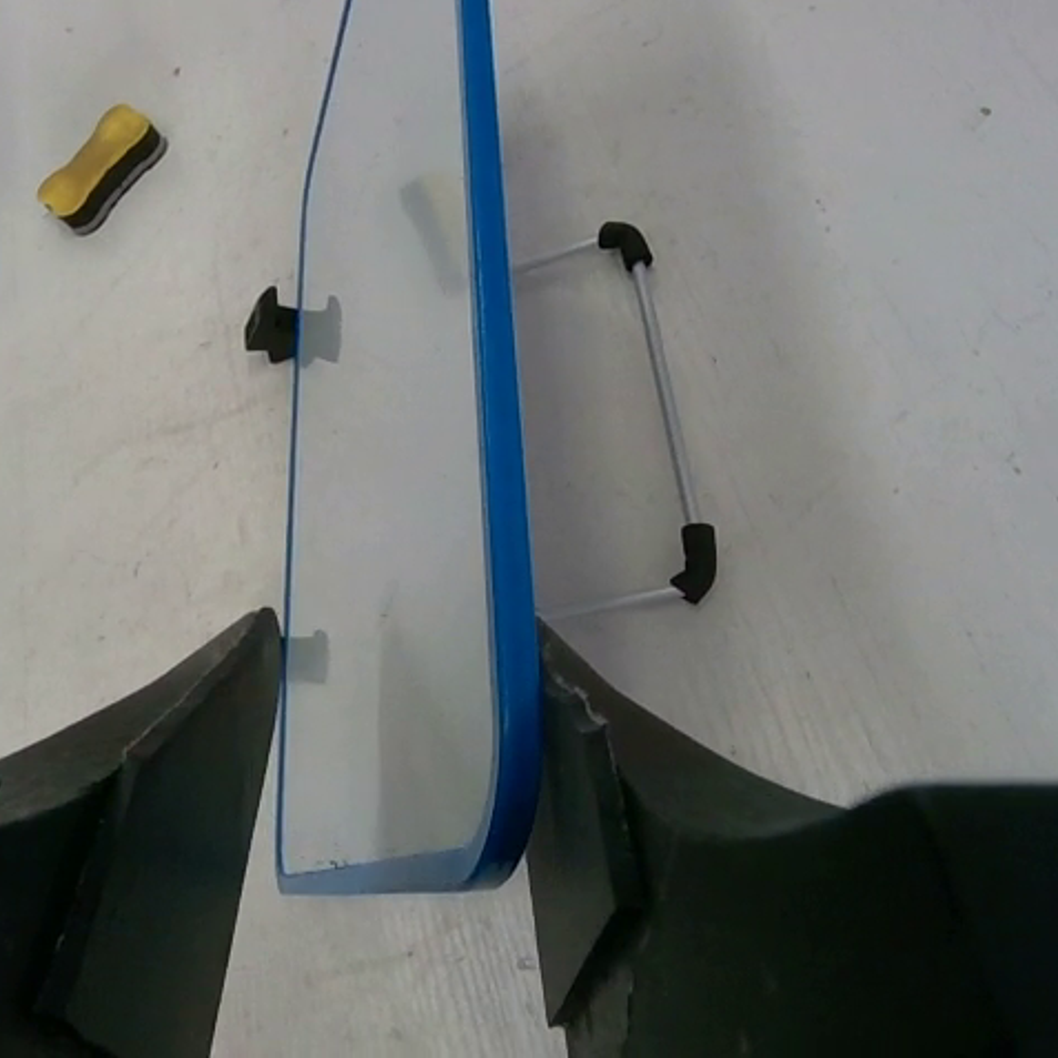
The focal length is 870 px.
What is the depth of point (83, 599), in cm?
38.7
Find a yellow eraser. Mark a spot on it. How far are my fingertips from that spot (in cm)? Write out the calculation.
Where the fingertips would meet: at (391, 635), depth ≈ 14.9 cm
Yellow eraser: at (125, 147), depth ≈ 46.4 cm
Forward = object depth - fingertip depth = 46.4 - 14.9 = 31.5 cm
Right of the fingertips ≈ -15.7 cm
Down from the fingertips ≈ -22.7 cm
Straight-line distance = sqrt(forward^2 + right^2 + down^2) = sqrt(31.5^2 + (-15.7)^2 + (-22.7)^2) = 41.9 cm
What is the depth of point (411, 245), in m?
0.206
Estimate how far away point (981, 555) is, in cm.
26.6
